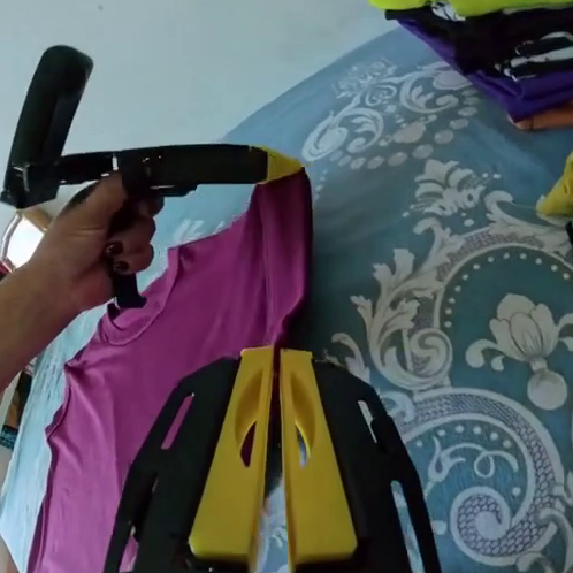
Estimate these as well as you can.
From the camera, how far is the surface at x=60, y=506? 48.4cm
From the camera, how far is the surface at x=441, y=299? 24.1cm
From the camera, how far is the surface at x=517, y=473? 14.0cm
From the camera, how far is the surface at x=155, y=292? 64.8cm
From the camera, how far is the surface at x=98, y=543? 33.5cm
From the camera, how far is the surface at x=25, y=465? 84.6cm
